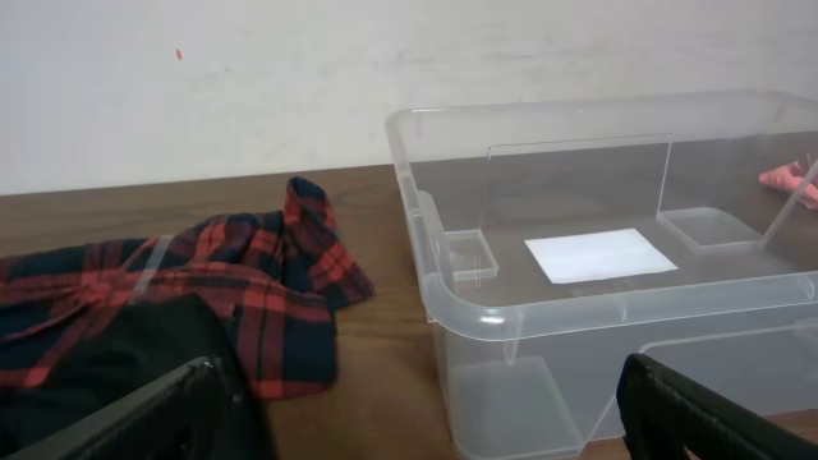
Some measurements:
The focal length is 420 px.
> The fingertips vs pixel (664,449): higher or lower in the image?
In the image, the fingertips appear higher than pixel (664,449).
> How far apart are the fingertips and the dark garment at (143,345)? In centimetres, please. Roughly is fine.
22 centimetres, roughly.
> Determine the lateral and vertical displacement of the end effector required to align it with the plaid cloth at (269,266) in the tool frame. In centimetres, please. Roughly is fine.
The in-plane displacement from the gripper axis to the plaid cloth at (269,266) amounts to 12 centimetres left and 10 centimetres down.
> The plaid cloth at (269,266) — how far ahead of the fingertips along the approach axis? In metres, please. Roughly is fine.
0.22 metres in the pointing direction.
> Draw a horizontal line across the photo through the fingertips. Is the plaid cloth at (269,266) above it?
Yes.
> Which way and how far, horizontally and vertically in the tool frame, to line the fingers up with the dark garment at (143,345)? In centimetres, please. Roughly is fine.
To line the gripper up with the dark garment at (143,345) in its own frame, it should move 16 centimetres left and 10 centimetres down.
